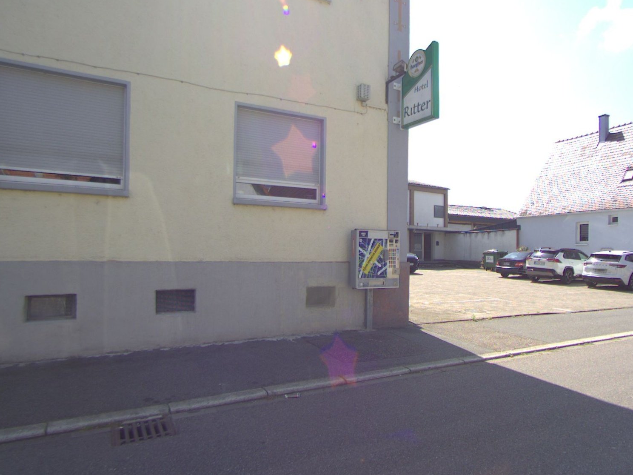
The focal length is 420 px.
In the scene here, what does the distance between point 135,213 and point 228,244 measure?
4.70 ft

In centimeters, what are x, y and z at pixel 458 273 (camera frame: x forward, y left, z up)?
(2159, -746, -182)

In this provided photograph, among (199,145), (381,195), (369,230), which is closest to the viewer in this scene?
(199,145)

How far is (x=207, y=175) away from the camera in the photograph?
6.69 meters

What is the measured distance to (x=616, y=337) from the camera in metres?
7.37

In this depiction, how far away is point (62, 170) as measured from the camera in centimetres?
599

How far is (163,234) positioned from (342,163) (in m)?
3.36

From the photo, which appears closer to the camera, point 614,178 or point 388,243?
point 388,243

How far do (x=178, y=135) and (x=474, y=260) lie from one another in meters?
27.8

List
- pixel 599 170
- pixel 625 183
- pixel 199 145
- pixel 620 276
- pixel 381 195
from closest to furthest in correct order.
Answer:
pixel 199 145, pixel 381 195, pixel 620 276, pixel 625 183, pixel 599 170

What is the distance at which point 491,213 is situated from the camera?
40.1 m

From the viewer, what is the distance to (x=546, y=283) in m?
17.5

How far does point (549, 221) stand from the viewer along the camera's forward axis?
25.4 m

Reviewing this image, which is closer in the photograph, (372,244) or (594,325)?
(372,244)

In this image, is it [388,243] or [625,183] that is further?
[625,183]

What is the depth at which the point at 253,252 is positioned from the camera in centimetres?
704

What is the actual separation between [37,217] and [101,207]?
772 millimetres

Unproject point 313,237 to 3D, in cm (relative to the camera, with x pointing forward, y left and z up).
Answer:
(748, 5, -1)

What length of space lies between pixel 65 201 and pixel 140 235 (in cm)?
103

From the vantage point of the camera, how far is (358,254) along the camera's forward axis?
24.2 feet

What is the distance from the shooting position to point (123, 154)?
6.14 m

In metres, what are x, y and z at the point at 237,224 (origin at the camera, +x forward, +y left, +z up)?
(6.91, 1.28, 0.21)

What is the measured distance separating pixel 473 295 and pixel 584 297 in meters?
3.81
